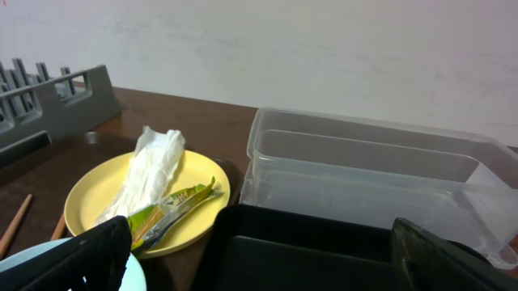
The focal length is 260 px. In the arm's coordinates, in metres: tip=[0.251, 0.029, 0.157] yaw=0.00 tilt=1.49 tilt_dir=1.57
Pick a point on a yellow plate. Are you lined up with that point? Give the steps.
Yellow plate: pixel (94, 191)
Going straight down, the gripper lands: below the picture
Error right in the picture ≈ -0.196 m
Error up in the picture ≈ 0.189 m
Picture right, in the arm's axes = (cos(yaw), sin(yaw)) = (cos(0.00), sin(0.00)) = (1.000, 0.000)
Picture up, in the arm's axes = (-sin(yaw), cos(yaw)) = (0.000, 1.000)
Move = error right * picture right + error up * picture up = -0.196 * (1.000, 0.000) + 0.189 * (0.000, 1.000) = (-0.196, 0.189) m
New position = tip + move = (0.251, 0.029) + (-0.196, 0.189) = (0.055, 0.218) m
Distance to move = sqrt((-0.196)^2 + 0.189^2) = 0.272 m
Lined up (within 0.02 m)? 0.272 >= 0.02, so no
